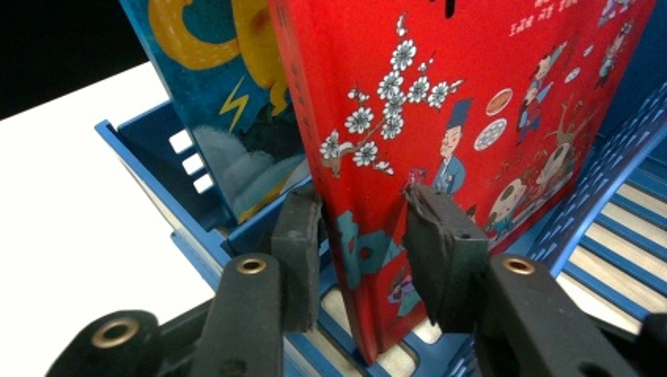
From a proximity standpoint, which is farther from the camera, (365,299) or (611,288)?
(611,288)

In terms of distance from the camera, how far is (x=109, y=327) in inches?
2.19

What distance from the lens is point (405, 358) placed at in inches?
6.68

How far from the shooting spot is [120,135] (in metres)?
0.151

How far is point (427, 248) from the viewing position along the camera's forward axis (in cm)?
8.2

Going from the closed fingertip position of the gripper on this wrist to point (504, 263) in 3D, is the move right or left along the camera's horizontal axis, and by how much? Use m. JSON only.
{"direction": "right", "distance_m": 0.026}

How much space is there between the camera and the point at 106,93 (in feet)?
1.021

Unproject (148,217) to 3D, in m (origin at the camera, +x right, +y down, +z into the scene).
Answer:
(-0.123, 0.020, 0.227)

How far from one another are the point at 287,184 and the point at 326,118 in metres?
0.159

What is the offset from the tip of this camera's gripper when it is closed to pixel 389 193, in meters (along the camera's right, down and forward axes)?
(0.007, -0.005, -0.018)

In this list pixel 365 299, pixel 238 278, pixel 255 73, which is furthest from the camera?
pixel 255 73

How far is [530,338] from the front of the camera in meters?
0.051

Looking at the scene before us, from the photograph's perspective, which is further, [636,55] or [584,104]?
[636,55]

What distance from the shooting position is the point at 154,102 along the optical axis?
302 millimetres

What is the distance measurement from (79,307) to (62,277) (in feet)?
0.085

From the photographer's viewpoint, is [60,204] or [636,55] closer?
[636,55]

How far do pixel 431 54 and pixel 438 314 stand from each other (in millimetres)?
60

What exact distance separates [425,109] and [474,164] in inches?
1.86

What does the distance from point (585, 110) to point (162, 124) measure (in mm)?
215

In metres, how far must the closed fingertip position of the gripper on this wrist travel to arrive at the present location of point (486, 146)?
0.053

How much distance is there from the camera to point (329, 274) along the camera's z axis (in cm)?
19.6

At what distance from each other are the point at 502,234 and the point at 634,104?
13.2 cm

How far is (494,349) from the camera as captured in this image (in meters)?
0.067

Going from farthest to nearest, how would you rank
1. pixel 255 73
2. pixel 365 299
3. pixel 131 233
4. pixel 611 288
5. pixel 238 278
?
pixel 131 233
pixel 611 288
pixel 255 73
pixel 365 299
pixel 238 278

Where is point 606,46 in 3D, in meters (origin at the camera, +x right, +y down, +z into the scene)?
(0.120, -0.062, 0.149)

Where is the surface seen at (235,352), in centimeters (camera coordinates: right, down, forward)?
(-1.4, 2.3, 4.8)

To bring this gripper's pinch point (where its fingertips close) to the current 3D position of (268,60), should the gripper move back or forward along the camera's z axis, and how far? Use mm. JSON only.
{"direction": "forward", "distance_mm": 51}
